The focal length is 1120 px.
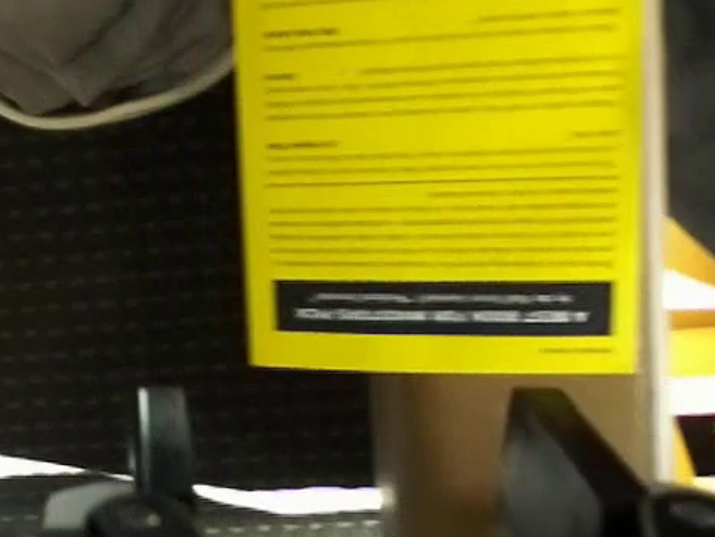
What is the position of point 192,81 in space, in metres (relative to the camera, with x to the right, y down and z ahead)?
(-0.115, -0.130, 0.783)

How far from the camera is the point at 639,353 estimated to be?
453mm

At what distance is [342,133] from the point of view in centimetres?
41.0

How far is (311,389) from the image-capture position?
1.149 m

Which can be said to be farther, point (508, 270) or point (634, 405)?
point (634, 405)

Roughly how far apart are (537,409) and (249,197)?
27.2cm

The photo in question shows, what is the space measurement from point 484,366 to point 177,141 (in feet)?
2.455

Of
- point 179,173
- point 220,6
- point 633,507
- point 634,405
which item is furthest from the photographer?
point 179,173

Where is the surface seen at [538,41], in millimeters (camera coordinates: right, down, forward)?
(58, -75, 396)

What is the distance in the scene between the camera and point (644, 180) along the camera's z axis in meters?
0.404

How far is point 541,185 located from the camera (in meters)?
0.404

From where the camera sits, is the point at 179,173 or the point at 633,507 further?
the point at 179,173

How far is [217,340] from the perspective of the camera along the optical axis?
3.736ft

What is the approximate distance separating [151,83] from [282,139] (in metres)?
0.410

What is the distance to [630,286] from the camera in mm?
406

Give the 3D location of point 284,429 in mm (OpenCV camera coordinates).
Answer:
(-76, 166, 1154)

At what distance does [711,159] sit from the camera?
2.166 feet

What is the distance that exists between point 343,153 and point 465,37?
0.056 meters

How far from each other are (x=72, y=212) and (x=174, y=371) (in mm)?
194

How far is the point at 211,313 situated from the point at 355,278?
2.409ft

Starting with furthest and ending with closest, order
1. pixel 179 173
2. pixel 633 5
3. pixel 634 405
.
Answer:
pixel 179 173 > pixel 634 405 > pixel 633 5

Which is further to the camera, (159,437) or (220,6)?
(220,6)

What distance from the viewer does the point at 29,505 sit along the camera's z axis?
3.803 ft
